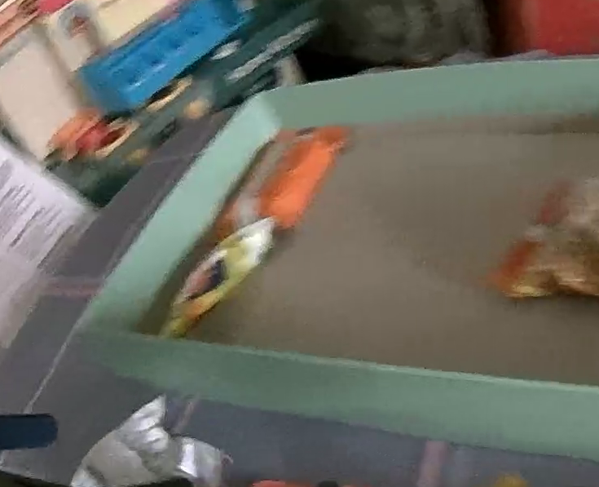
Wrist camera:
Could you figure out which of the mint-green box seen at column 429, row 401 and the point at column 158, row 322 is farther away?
the point at column 158, row 322
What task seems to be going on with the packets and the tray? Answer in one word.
Sorting
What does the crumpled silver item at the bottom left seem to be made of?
It seems to be made of shiny foil or foil-like plastic.
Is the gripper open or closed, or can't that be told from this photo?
It can't be told, because the gripper's jaws aren't clearly in view.
